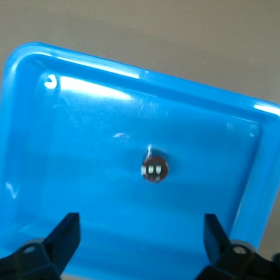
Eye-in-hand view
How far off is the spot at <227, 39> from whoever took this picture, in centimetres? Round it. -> 26 cm
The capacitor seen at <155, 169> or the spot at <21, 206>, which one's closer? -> the capacitor seen at <155, 169>
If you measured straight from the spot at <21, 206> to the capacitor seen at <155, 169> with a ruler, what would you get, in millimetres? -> 185 mm
